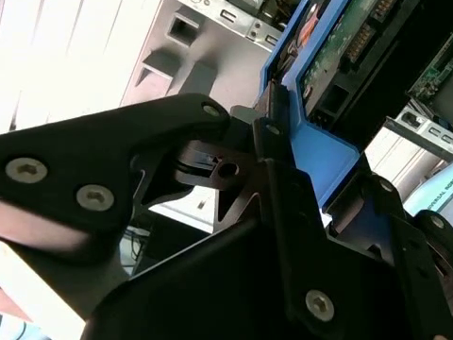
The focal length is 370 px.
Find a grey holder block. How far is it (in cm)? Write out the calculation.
Pixel: (186, 23)
Opposite edges: (172, 20), (197, 33)
Size in pixels = √((197 - 172)² + (33 - 20)²) = 28 px
Real size ≈ 3.2 cm
Distance = focal length × real size / size in pixels = 370 × 3.2 / 28 = 42.3 cm
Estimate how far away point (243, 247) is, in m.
0.078
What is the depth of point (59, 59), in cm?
45.9
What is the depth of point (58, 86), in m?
0.476
